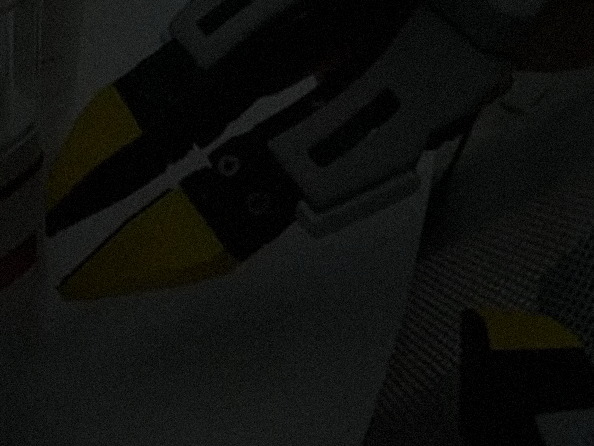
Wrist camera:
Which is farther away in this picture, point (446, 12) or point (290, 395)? Point (290, 395)
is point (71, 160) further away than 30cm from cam No
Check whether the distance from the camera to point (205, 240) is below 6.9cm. No
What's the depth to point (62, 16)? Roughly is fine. About 13cm
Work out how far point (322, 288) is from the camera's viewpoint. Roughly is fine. About 20cm
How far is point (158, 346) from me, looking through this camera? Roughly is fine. About 16cm
